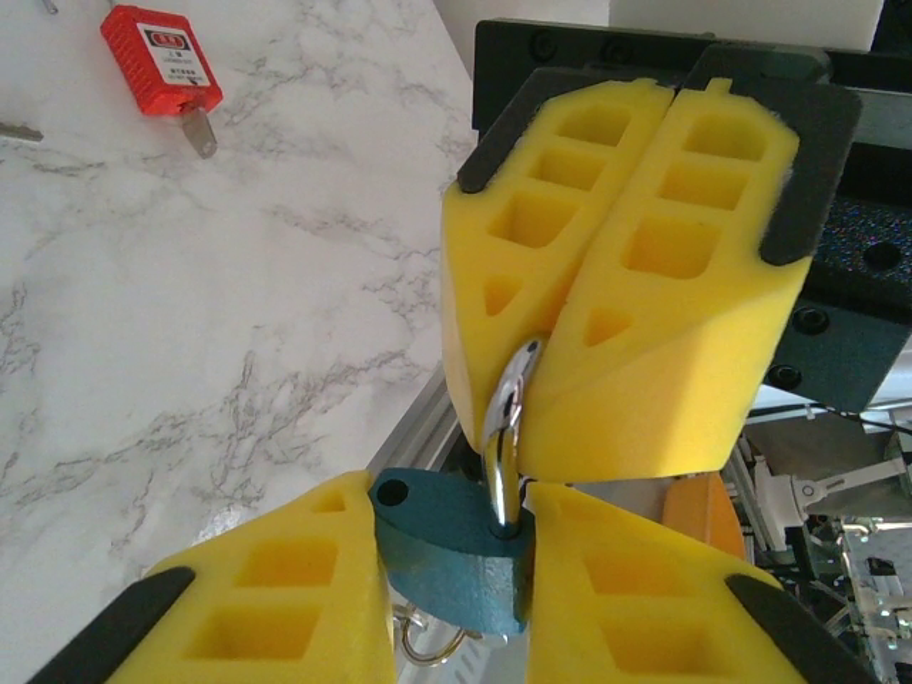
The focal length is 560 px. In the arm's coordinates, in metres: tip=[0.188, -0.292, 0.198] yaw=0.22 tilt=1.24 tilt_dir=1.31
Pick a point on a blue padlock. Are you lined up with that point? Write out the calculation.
Blue padlock: at (435, 549)
Going straight down, the gripper lands at: (459, 513)
Error right in the picture ≈ -0.015 m
Error up in the picture ≈ -0.008 m
Picture right, in the arm's axes = (cos(yaw), sin(yaw)) = (cos(0.22), sin(0.22)) = (0.976, 0.218)
Picture up, in the arm's axes = (-sin(yaw), cos(yaw)) = (-0.218, 0.976)
Move = error right * picture right + error up * picture up = -0.015 * (0.976, 0.218) + (-0.008) * (-0.218, 0.976) = (-0.013, -0.011) m
New position = tip + move = (0.188, -0.292) + (-0.013, -0.011) = (0.175, -0.303) m
Length of the move = sqrt((-0.013)^2 + (-0.011)^2) = 0.017 m
Lined up (within 0.02 m)? 0.017 < 0.02, so yes
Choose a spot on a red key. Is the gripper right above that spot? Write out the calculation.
Red key: at (161, 59)
Going straight down, the gripper lands at: (459, 513)
Error right in the picture ≈ -0.027 m
Error up in the picture ≈ 0.226 m
Picture right, in the arm's axes = (cos(yaw), sin(yaw)) = (cos(0.22), sin(0.22)) = (0.976, 0.218)
Picture up, in the arm's axes = (-sin(yaw), cos(yaw)) = (-0.218, 0.976)
Move = error right * picture right + error up * picture up = -0.027 * (0.976, 0.218) + 0.226 * (-0.218, 0.976) = (-0.076, 0.215) m
New position = tip + move = (0.188, -0.292) + (-0.076, 0.215) = (0.112, -0.077) m
Length of the move = sqrt((-0.076)^2 + 0.215^2) = 0.228 m
Lined up (within 0.02 m)? 0.228 >= 0.02, so no
